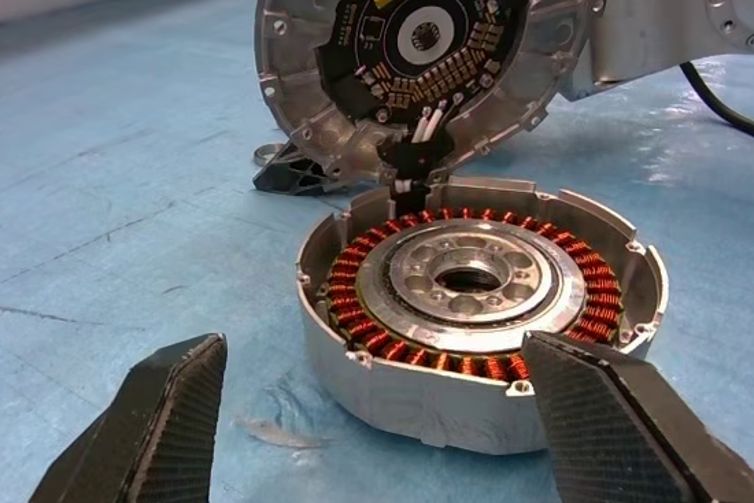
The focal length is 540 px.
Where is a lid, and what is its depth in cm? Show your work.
Location: (363, 56)
Endpoints: (259, 78), (566, 78)
Size in the image = 566 - 259 = 307 px
Physical size ~ 8.8 cm
Depth = focal length * physical size / size in the image = 540 * 8.8 / 307 = 15.5 cm
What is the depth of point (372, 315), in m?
0.140
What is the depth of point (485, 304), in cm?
13.7
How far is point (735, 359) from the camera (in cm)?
14.5
